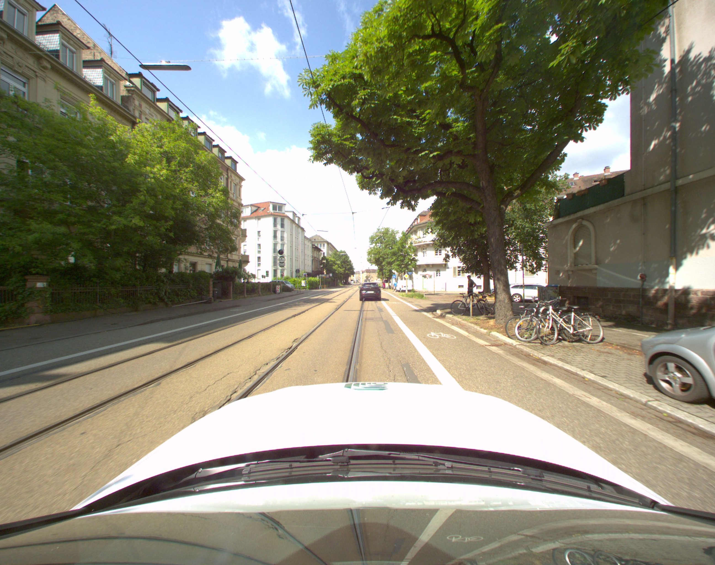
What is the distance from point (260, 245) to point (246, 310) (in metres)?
44.7

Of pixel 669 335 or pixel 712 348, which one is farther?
pixel 669 335

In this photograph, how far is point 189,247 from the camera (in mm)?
14073

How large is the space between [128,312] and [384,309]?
12.7m

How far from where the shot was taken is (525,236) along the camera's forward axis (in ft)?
69.9

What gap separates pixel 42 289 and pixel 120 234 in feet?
11.0

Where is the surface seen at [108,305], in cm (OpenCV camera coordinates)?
(-1131, 107, 1190)

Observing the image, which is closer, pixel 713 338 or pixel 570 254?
pixel 713 338

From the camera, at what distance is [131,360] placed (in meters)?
5.27

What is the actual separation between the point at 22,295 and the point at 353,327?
11619 millimetres

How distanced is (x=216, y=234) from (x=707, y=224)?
2108 cm

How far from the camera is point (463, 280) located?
1617 inches

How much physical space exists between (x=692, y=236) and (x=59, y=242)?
20.9 meters

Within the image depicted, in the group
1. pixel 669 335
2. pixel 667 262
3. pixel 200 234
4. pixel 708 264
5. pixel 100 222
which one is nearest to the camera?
pixel 669 335

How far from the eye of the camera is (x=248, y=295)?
85.9ft

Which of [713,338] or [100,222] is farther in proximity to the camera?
[100,222]

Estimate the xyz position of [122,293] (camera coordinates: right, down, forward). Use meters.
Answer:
(-11.43, 0.57, 12.75)

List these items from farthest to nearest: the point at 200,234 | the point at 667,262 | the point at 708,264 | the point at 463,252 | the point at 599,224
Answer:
the point at 463,252 → the point at 200,234 → the point at 599,224 → the point at 667,262 → the point at 708,264

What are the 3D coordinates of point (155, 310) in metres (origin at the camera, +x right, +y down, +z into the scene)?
(-10.79, 1.52, 13.99)

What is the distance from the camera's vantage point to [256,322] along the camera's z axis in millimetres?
10133

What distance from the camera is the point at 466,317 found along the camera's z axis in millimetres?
10882

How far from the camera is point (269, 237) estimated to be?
55.5 metres

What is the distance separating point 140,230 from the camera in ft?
42.7
